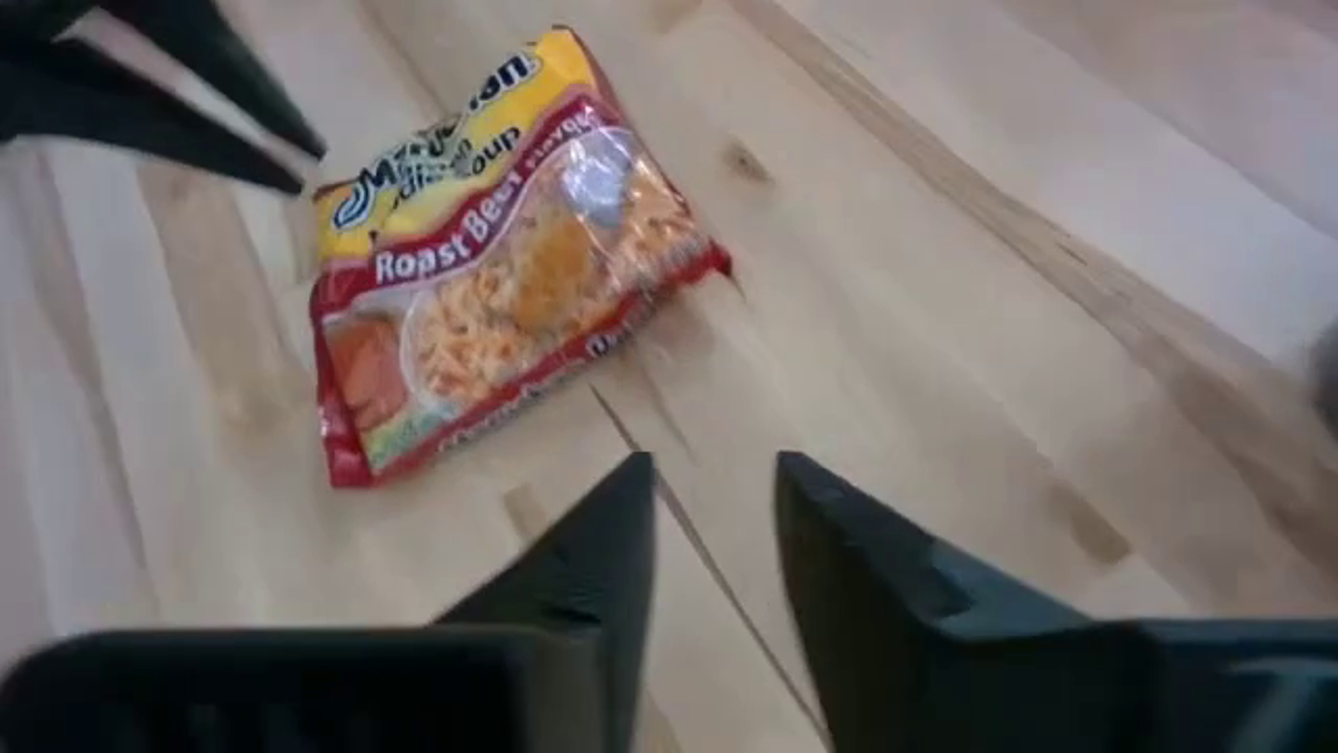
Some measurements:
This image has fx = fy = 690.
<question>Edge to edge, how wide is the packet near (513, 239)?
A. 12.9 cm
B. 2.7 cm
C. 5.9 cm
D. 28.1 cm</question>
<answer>A. 12.9 cm</answer>
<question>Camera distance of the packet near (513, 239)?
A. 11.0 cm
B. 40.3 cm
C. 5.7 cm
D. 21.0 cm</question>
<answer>D. 21.0 cm</answer>
